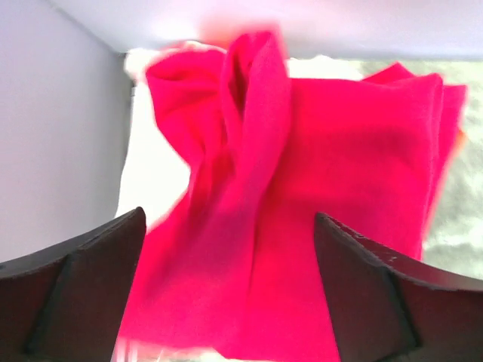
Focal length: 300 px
1. Fingertips to the cream-white t-shirt seen at [158, 174], what's the distance? No need to be exact. Use a full sentence.
The cream-white t-shirt seen at [158, 174] lies roughly 6 inches from the fingertips.
2. From the wrist camera view, how far is the red t-shirt seen at [340, 150] from the fingertips? No need to be exact. Reply in plain English.
Distance from the fingertips to the red t-shirt seen at [340, 150]: 4 inches.
